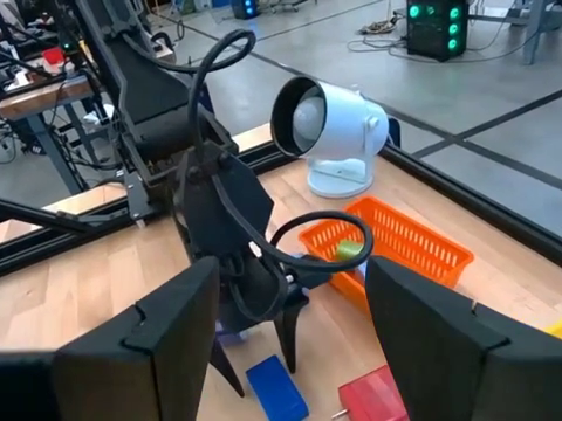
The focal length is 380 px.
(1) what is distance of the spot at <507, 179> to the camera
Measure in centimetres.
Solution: 189.4 centimeters.
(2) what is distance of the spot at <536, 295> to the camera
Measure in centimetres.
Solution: 39.8 centimeters.
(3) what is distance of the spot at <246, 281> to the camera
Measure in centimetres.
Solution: 28.6 centimeters.
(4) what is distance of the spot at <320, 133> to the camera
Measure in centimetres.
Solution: 52.3 centimeters.
